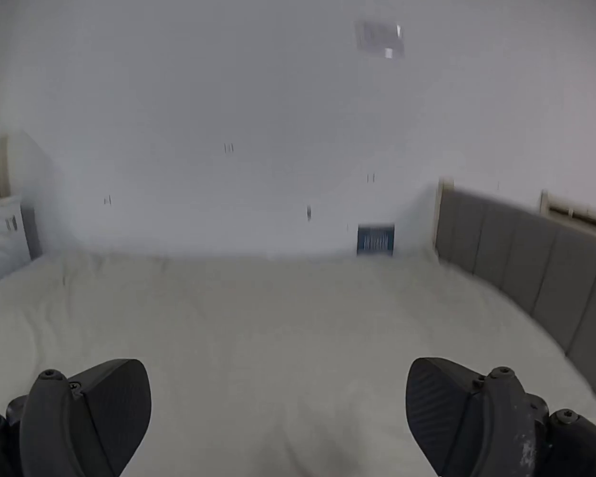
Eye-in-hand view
Q1. Of the two, the surface at column 426, row 378 and the surface at column 251, row 306, which is closest to the camera? Use a full sentence.
A1. The surface at column 426, row 378 and the surface at column 251, row 306 differ in depth, and the closer of them is the surface at column 426, row 378.

Q2. Of the two, the surface at column 425, row 380 and the surface at column 159, row 350, which is closest to the camera? Use a full sentence.
A2. The surface at column 425, row 380 and the surface at column 159, row 350 differ in depth, and the closer of them is the surface at column 425, row 380.

Q3. i need the depth for the surface at column 67, row 100
I need it in inches. Use a full sentence.
A3. The z-distance from the camera to the surface at column 67, row 100 is 36.9 in.

Q4. How far into the scene is the surface at column 266, row 170, counting from the camera, in inches? Use a full sentence.
A4. Seen from the camera, the surface at column 266, row 170 lies at a depth of 44.0 in.

Q5. Guess how far the surface at column 463, row 133 is from the lens. I need it in inches. Use a full sentence.
A5. From the lens, the surface at column 463, row 133 is about 43.4 in away.

